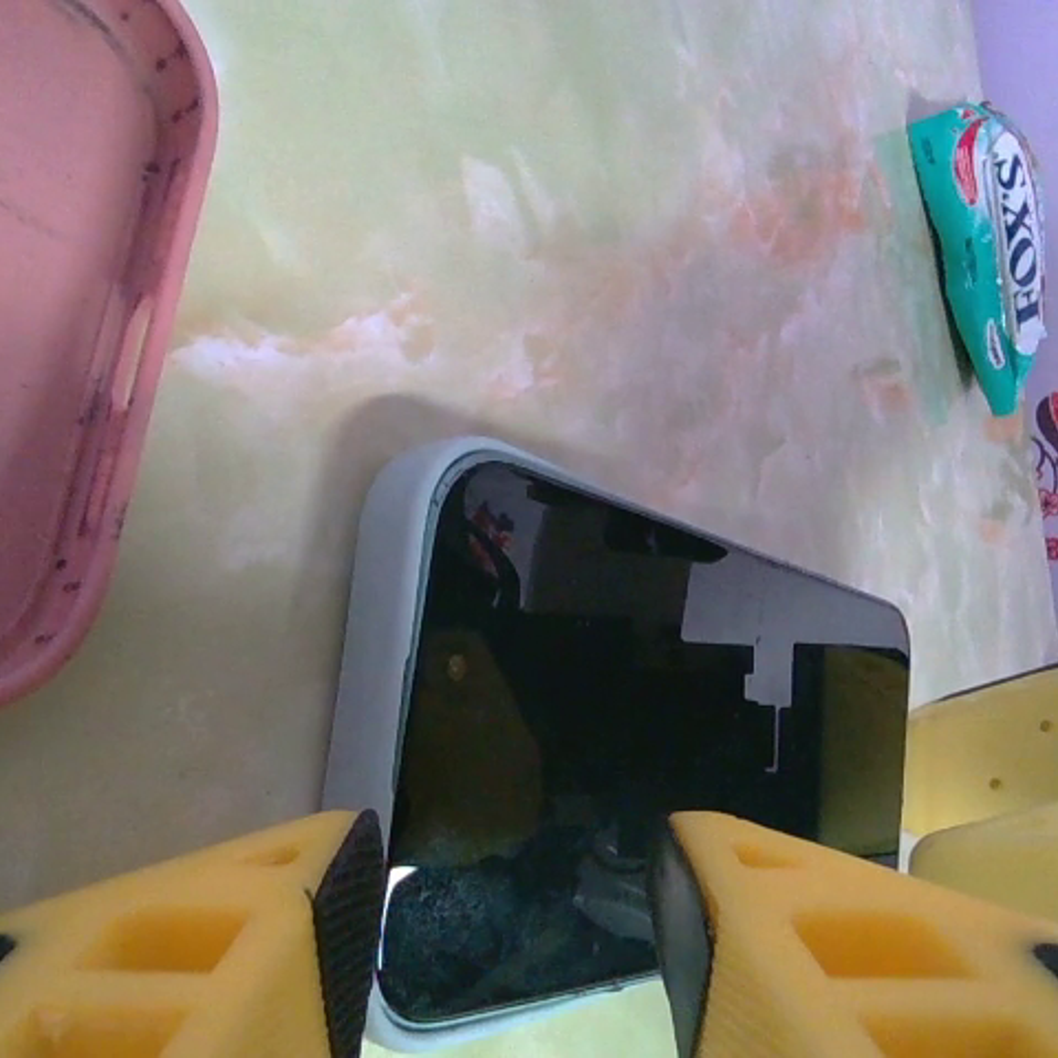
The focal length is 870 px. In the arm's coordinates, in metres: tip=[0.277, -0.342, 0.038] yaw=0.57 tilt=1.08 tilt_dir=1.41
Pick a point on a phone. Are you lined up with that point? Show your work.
Phone: pixel (574, 671)
Where the gripper would land if lowered vertically: (437, 791)
Error right in the picture ~ 0.023 m
Error up in the picture ~ 0.015 m
Picture right, in the arm's axes = (cos(yaw), sin(yaw)) = (cos(0.57), sin(0.57)) = (0.842, 0.540)
Picture up, in the arm's axes = (-sin(yaw), cos(yaw)) = (-0.540, 0.842)
Move = error right * picture right + error up * picture up = 0.023 * (0.842, 0.540) + 0.015 * (-0.540, 0.842) = (0.011, 0.025) m
Goal = tip + move = (0.277, -0.342) + (0.011, 0.025) = (0.288, -0.317) m
Distance to move = sqrt(0.011**2 + 0.025**2) = 0.027 m
Lined up (within 0.02 m)? 0.027 >= 0.02, so no
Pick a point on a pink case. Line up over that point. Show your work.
Pink case: pixel (9, 155)
Where the gripper would land if lowered vertically: (437, 791)
Error right in the picture ~ -0.053 m
Error up in the picture ~ 0.060 m
Picture right, in the arm's axes = (cos(yaw), sin(yaw)) = (cos(0.57), sin(0.57)) = (0.842, 0.540)
Picture up, in the arm's axes = (-sin(yaw), cos(yaw)) = (-0.540, 0.842)
Move = error right * picture right + error up * picture up = -0.053 * (0.842, 0.540) + 0.060 * (-0.540, 0.842) = (-0.077, 0.022) m
Goal = tip + move = (0.277, -0.342) + (-0.077, 0.022) = (0.200, -0.320) m
Distance to move = sqrt((-0.077)**2 + 0.022**2) = 0.080 m
Lined up already (within 0.02 m)? 0.080 >= 0.02, so no
